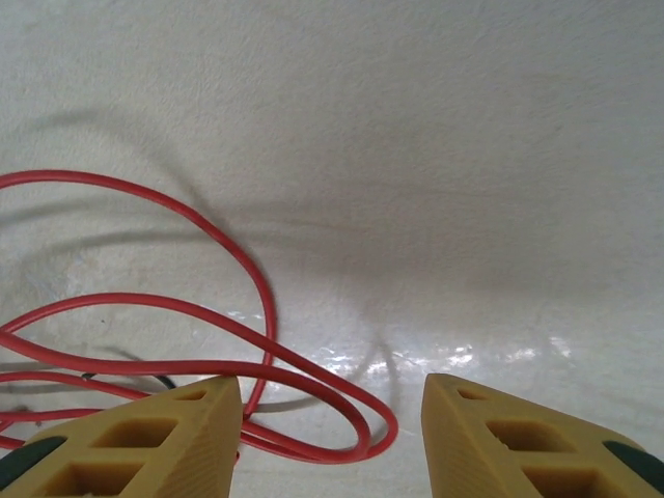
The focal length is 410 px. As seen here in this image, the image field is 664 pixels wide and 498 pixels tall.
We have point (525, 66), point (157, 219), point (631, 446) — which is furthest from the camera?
point (157, 219)

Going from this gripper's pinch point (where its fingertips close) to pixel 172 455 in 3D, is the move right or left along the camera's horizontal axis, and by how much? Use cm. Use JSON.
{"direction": "left", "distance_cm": 2.4}

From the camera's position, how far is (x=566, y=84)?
0.339 feet

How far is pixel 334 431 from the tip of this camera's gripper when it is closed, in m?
0.053

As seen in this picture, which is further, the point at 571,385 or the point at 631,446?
the point at 571,385

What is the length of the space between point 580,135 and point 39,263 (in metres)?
0.175

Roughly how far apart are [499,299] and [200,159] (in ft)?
0.323

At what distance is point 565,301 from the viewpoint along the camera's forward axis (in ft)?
0.380

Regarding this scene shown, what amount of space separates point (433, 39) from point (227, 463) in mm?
112

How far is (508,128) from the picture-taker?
0.354ft

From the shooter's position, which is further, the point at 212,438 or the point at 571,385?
the point at 571,385

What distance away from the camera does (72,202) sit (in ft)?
0.443

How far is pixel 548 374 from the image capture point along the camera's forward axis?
0.398 feet

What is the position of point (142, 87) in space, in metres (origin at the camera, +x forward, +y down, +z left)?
(0.122, -0.048, 0.056)

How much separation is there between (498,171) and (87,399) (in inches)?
6.45

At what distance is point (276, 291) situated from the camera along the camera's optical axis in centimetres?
13.0

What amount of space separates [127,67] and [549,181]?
4.94 inches

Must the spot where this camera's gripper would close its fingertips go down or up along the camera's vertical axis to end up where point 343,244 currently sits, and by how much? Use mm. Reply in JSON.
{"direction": "up", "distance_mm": 35}

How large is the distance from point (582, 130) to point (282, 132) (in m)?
0.080

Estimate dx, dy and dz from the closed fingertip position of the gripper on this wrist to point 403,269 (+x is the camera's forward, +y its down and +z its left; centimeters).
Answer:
(2.8, -2.7, -2.1)

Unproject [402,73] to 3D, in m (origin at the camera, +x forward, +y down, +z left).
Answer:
(0.109, -0.046, -0.019)

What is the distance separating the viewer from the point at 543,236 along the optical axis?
0.370 ft

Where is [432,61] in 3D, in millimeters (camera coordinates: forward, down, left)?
(107, -49, -27)

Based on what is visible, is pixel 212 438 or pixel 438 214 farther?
pixel 438 214

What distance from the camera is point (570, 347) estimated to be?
119mm

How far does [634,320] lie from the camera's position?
4.48 inches

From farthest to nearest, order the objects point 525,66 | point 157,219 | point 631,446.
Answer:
point 157,219 → point 525,66 → point 631,446
